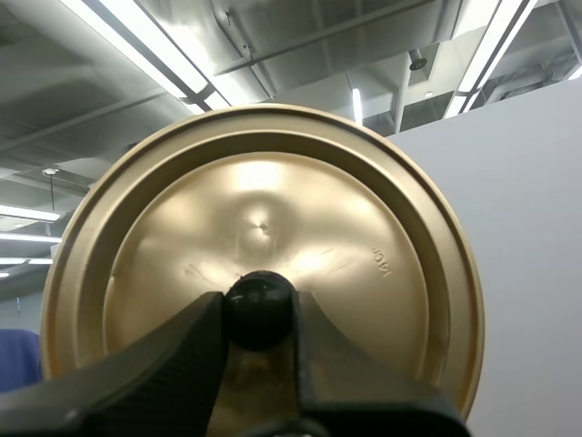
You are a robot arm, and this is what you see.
deeper object, point (443, 101) vs the lid at (265, 201):
point (443, 101)
camera range gap point (531, 341) over point (245, 380) (cm):
26
farther from lens, point (183, 51) or point (405, 49):
point (405, 49)
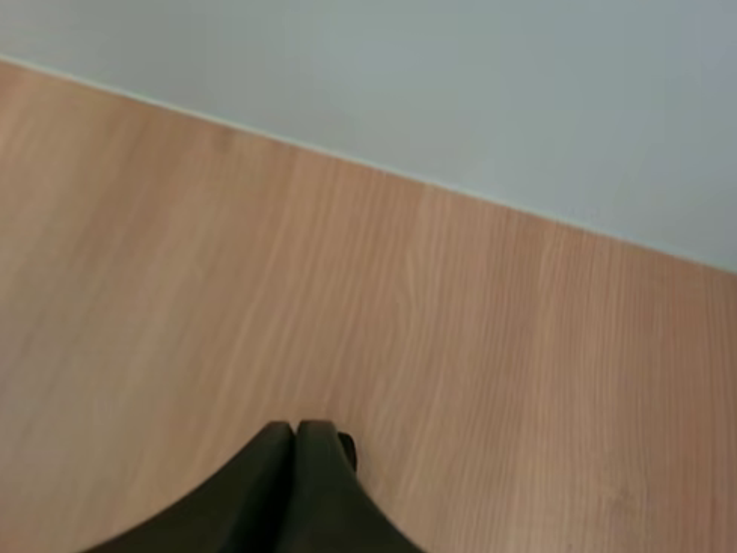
deeper object, point (241, 502) vs point (470, 391):
point (470, 391)
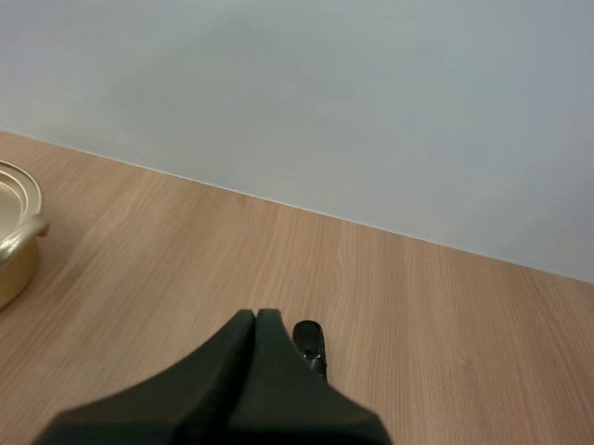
deeper object, the small dark car at (311, 342) vs point (418, 260):
point (418, 260)
